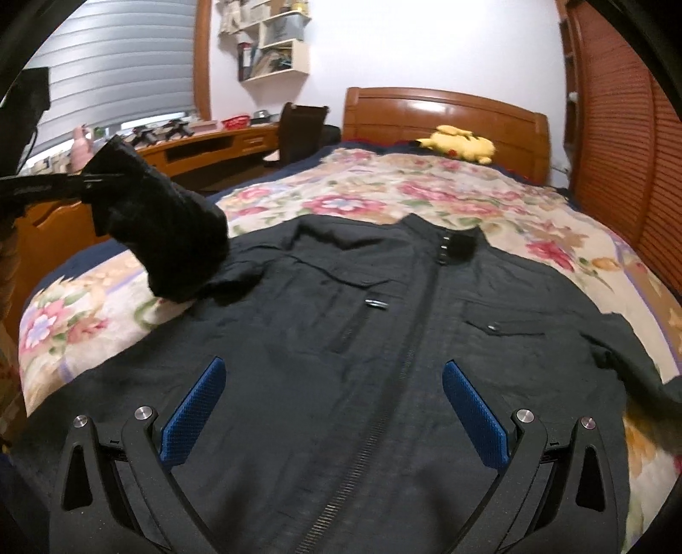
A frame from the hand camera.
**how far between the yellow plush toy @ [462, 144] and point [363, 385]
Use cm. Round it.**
152 cm

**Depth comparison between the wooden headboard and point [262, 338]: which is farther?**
the wooden headboard

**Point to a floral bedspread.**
[426, 191]

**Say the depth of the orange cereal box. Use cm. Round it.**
There isn't an orange cereal box in this view.

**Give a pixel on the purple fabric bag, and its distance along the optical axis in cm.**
This photo doesn't show any purple fabric bag.

